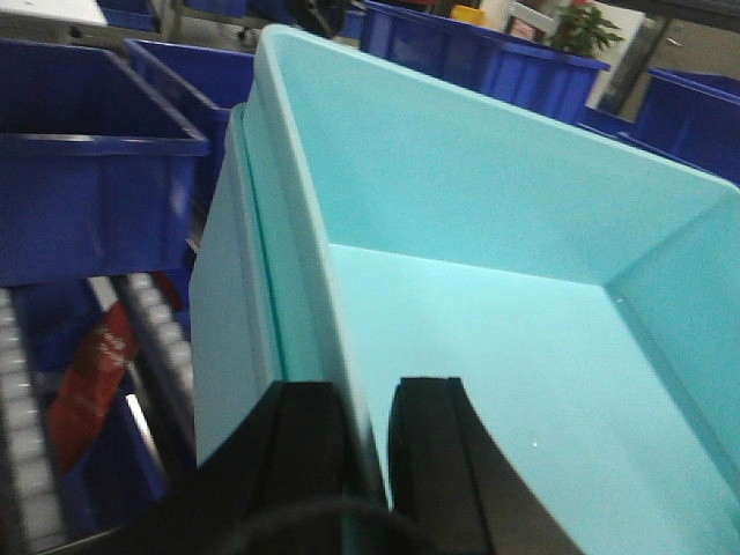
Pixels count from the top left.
Hey, which is nearer the camera, the spot at pixel column 378, row 404 or the spot at pixel column 667, row 456?
A) the spot at pixel column 378, row 404
B) the spot at pixel column 667, row 456
A
Hey, which is nearer the camera, the pale turquoise-blue bin at column 497, row 301 or the spot at pixel column 631, row 538?
A) the spot at pixel column 631, row 538
B) the pale turquoise-blue bin at column 497, row 301
A
Hey, which is nearer the camera, the spot at pixel column 466, row 165 or the spot at pixel column 608, row 212?
A) the spot at pixel column 466, row 165
B) the spot at pixel column 608, row 212
A
Determine the distance from the spot at pixel column 532, row 172 to the pale turquoise-blue bin at column 497, row 301.
A) 15 centimeters
B) 3 centimeters
C) 2 centimeters
D) 7 centimeters
D
What distance separates the spot at pixel column 532, row 172 from the camera?
A) 29 centimeters
B) 15 centimeters
A
